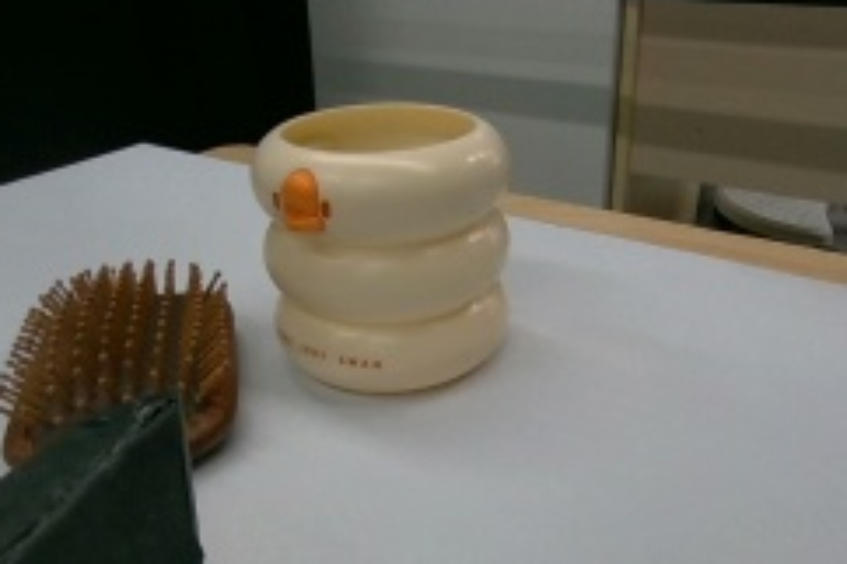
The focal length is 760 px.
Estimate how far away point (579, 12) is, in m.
1.421
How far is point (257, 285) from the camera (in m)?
0.413
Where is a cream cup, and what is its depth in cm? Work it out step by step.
Pixel: (379, 173)
Opposite edges: (253, 173), (505, 173)
Span in the image = 505 - 253 = 252 px
Actual span: about 9.4 cm
Distance = focal length * actual span / span in the image = 760 * 9.4 / 252 = 28.3 cm
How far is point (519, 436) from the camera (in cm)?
29.1
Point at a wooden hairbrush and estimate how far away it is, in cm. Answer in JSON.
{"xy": [127, 338], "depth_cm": 29.0}
